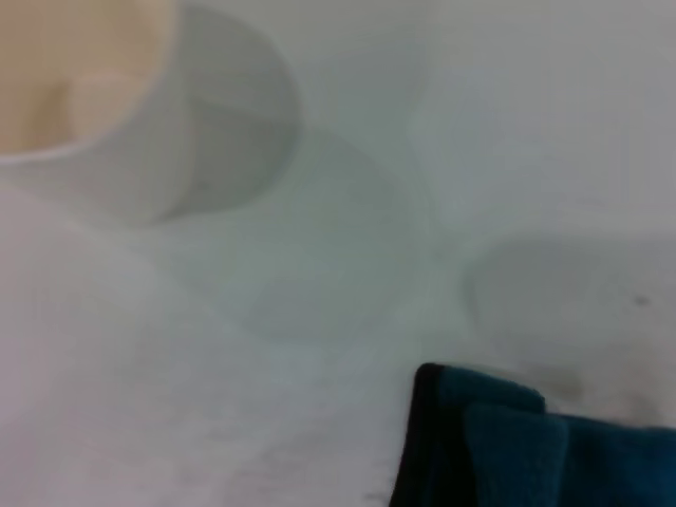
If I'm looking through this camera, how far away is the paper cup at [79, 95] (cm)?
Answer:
About 21.5 cm.
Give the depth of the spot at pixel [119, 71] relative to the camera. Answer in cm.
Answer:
It's 21.7 cm away.
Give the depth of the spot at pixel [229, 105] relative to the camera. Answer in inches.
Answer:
About 8.6 in from the camera.
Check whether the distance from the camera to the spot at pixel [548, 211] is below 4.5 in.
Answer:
Nope
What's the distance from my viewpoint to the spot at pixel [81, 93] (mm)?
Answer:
About 215 mm from the camera.
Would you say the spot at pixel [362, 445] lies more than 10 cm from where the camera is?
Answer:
Yep
